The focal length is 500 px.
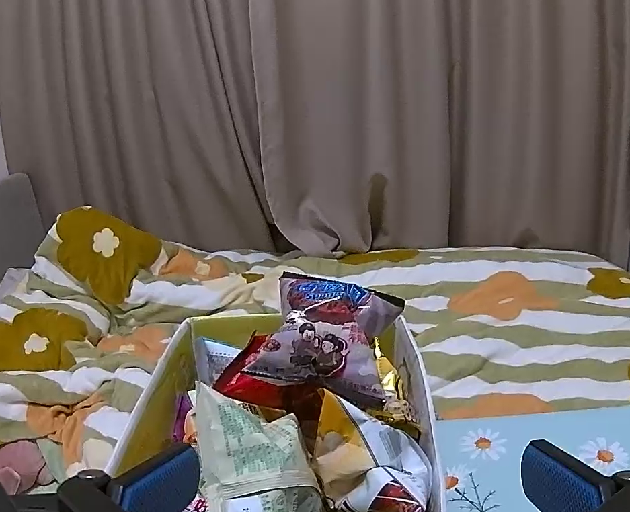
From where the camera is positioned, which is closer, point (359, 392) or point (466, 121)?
point (359, 392)

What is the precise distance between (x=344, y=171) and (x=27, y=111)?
3.672ft

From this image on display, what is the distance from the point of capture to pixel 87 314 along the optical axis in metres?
1.166

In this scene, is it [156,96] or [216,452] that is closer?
[216,452]

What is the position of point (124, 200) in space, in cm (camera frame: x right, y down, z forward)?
(-65.4, -20.5, 162.9)

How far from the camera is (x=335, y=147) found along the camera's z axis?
1.479 meters

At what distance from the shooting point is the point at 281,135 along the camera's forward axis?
1434mm

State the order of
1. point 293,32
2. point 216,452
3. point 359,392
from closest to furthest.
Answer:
1. point 216,452
2. point 359,392
3. point 293,32

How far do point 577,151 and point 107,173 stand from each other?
154.8 centimetres

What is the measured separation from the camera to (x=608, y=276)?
123.2 centimetres

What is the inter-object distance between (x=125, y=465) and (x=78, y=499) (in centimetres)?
30.5

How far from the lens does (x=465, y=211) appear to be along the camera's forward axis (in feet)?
5.252

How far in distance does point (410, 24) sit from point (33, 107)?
4.113ft

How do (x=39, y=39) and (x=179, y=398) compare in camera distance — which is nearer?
(x=179, y=398)

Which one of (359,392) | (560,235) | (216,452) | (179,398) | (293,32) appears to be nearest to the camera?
(216,452)

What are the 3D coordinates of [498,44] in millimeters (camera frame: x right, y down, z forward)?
(545, -676, 1379)

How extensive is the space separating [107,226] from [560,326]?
1.168 m

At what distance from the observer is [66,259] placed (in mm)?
1227

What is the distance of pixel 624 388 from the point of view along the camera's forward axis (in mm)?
805

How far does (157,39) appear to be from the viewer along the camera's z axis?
142.3cm

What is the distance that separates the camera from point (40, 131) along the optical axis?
1.506 meters

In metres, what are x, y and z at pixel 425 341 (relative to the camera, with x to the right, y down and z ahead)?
(0.230, 0.176, 1.008)

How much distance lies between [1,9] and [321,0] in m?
1.122
